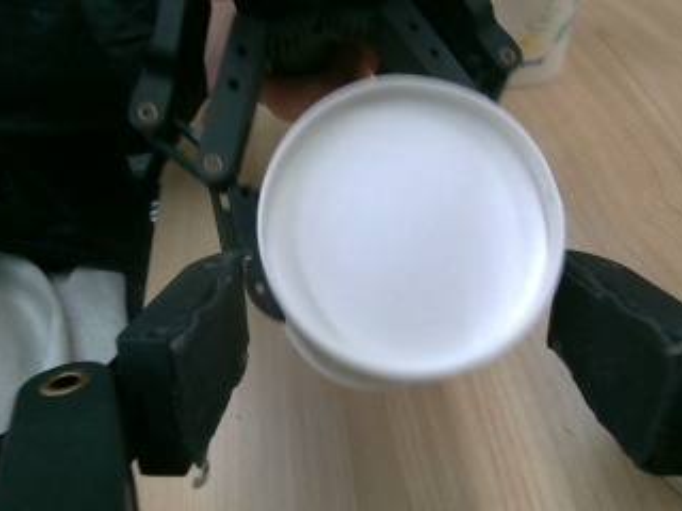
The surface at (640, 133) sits 0.26 m from the camera.
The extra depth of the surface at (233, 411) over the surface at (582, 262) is 0.14 m.
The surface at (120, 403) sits 0.06 m from the camera.
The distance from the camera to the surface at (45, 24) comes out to 0.24 m.
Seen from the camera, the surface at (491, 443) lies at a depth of 0.19 m.
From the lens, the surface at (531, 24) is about 0.28 m away.
